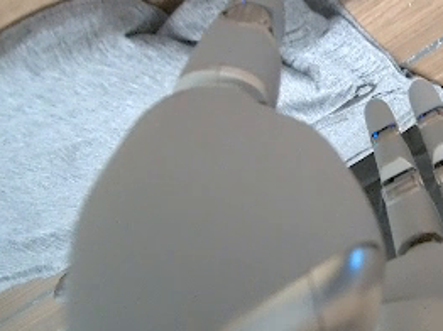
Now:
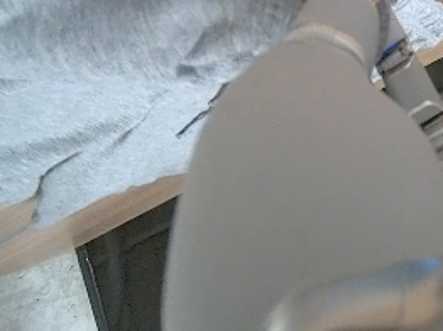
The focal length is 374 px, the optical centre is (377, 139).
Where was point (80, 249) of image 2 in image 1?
hidden
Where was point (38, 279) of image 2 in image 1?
out of view
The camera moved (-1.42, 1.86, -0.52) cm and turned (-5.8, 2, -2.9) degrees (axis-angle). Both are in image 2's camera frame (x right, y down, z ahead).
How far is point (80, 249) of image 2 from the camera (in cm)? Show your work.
Match in image 1: hidden, so can't triangulate
Depth ≈ 83.6 cm
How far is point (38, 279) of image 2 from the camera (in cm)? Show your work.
Match in image 1: out of view, so can't triangulate
Depth ≈ 82.2 cm
